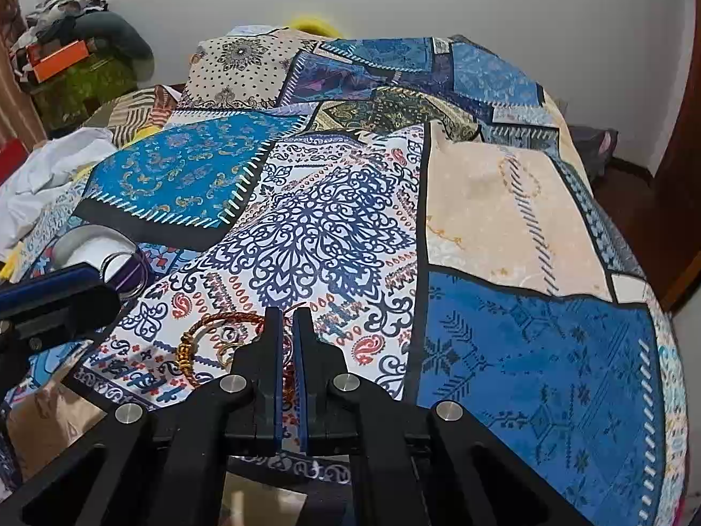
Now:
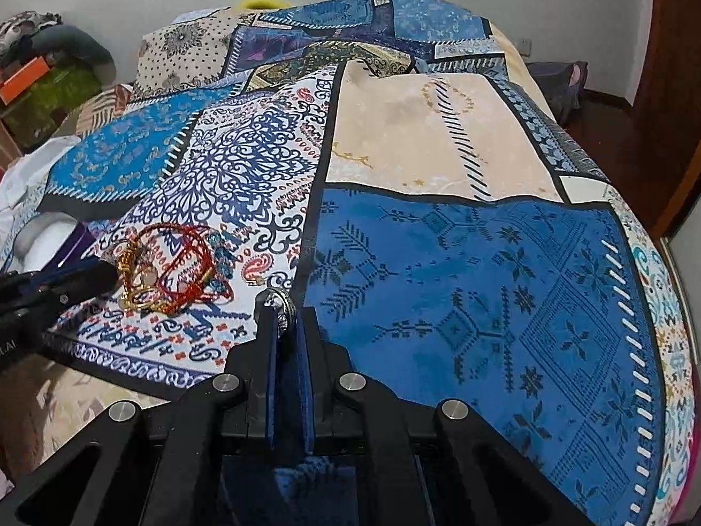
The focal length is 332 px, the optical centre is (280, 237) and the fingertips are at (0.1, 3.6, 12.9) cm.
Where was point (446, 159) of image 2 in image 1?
[523, 248]
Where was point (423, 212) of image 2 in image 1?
[509, 305]
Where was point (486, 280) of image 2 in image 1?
[561, 377]
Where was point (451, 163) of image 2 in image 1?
[528, 253]
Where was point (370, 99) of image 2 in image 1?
[453, 169]
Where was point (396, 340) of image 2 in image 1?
[503, 429]
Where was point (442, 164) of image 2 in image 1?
[520, 253]
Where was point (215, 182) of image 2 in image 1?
[317, 242]
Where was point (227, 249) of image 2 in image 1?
[335, 323]
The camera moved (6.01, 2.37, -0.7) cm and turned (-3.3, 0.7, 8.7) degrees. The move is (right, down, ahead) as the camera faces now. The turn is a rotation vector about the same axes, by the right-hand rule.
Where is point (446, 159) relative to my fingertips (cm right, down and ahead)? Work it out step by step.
Same point in image 1: (523, 248)
Lens distortion: too large to triangulate
Depth ≈ 20.3 cm
Right of the camera ≈ 11.4 cm
Down from the camera ≈ -5.3 cm
Offset = (right, down, depth) - fingertips = (11.4, -5.3, 20.3) - (0.1, 3.6, 12.9) = (11.3, -8.9, 7.4) cm
If I closed now, would that point be between the fingertips? no
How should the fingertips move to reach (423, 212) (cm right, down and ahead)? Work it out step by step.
Same point in image 1: (509, 305)
Lens distortion: too large to triangulate
Depth ≈ 17.0 cm
Right of the camera ≈ 7.8 cm
Down from the camera ≈ -1.3 cm
Offset = (right, down, depth) - fingertips = (7.8, -1.3, 17.0) - (0.1, 3.6, 12.9) = (7.7, -4.9, 4.1) cm
If I closed now, would that point be between the fingertips? no
